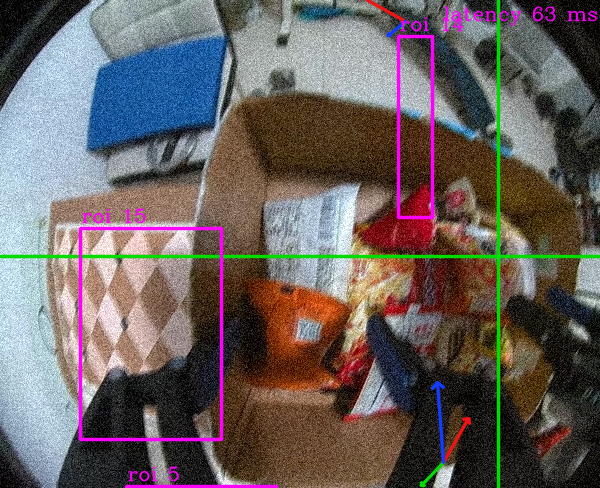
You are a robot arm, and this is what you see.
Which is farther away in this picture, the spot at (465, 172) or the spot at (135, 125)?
spot at (135, 125)
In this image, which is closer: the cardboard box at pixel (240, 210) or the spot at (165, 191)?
cardboard box at pixel (240, 210)
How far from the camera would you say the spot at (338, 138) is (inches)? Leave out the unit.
5.1
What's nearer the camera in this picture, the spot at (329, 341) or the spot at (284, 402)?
spot at (329, 341)
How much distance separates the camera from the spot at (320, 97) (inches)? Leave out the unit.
3.6
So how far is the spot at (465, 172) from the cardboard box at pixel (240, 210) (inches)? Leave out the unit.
6.7
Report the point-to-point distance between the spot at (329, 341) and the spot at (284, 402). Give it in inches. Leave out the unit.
4.6
